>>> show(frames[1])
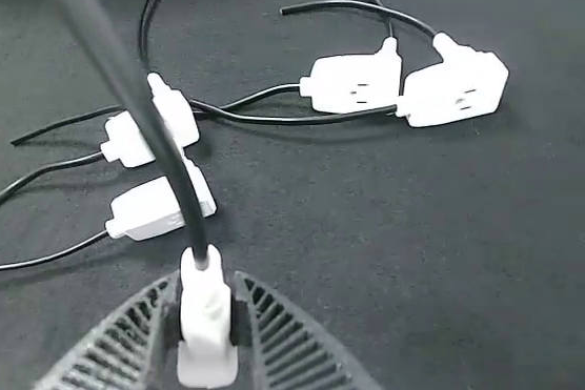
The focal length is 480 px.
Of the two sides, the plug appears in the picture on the left.
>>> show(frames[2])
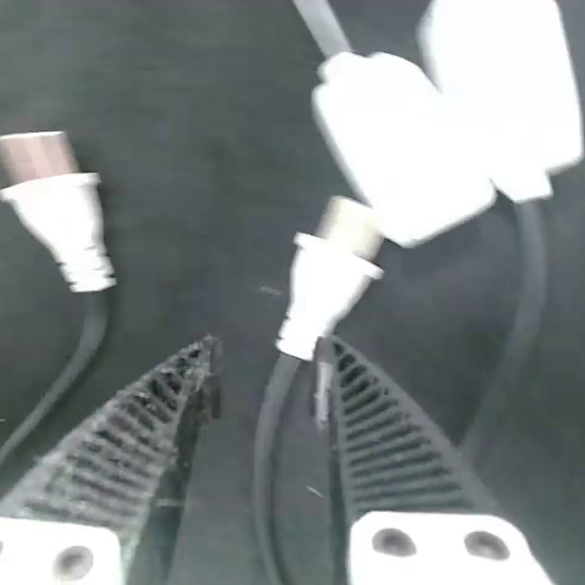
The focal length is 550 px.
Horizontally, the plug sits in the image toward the left.
